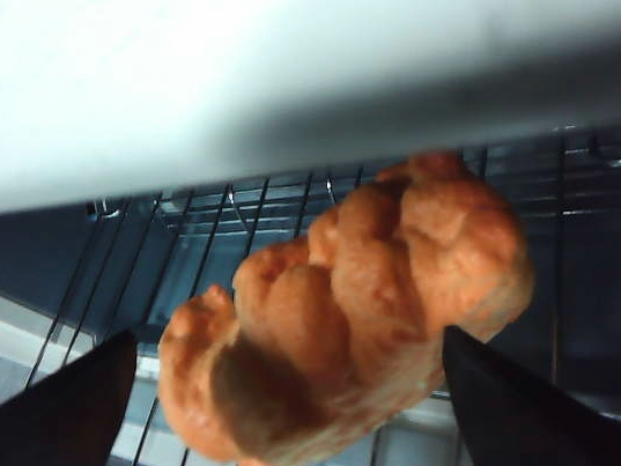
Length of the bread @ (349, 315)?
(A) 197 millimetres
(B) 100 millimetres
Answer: (B)
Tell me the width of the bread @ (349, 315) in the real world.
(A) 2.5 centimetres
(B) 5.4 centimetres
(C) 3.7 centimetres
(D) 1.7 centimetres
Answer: (B)
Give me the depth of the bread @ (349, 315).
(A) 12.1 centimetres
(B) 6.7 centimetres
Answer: (A)
